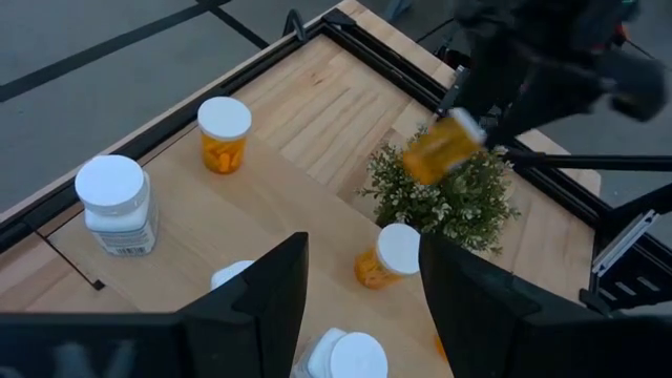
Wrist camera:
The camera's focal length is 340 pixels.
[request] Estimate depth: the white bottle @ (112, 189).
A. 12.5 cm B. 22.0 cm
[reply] B
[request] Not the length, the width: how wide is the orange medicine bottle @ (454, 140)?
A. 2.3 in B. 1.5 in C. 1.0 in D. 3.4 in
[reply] B
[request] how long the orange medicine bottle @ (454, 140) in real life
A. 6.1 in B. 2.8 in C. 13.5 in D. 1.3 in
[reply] B
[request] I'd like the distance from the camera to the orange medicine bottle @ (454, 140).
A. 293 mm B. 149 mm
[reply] A
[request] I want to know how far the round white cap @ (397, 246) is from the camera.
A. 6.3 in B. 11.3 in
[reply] B
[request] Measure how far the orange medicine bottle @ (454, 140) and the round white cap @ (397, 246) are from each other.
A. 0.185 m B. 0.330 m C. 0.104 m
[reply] C
